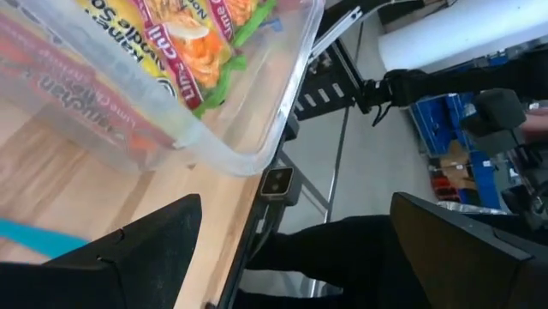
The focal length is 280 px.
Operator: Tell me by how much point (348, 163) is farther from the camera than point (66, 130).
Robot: Point (348, 163) is 2544 millimetres farther back.
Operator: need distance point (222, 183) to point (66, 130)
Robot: 172 millimetres or so.
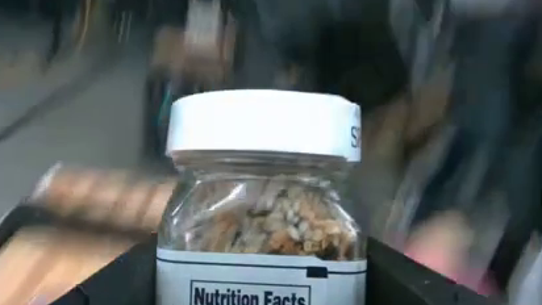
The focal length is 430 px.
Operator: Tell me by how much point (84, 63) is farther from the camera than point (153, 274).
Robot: Point (84, 63) is 4099 millimetres farther back.
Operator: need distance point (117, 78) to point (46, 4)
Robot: 1325 millimetres or so.
